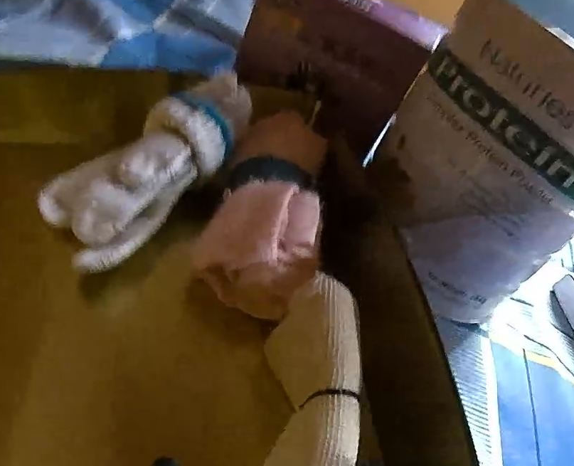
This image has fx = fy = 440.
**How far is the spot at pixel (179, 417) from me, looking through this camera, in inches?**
approx. 5.7in

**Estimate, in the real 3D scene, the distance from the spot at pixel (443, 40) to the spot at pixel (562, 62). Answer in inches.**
approx. 2.7in

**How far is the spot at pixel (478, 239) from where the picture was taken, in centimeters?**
approx. 20.2cm

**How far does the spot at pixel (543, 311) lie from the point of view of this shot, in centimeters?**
approx. 28.9cm

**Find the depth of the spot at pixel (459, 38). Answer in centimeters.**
approx. 18.5cm

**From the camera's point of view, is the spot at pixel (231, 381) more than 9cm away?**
yes

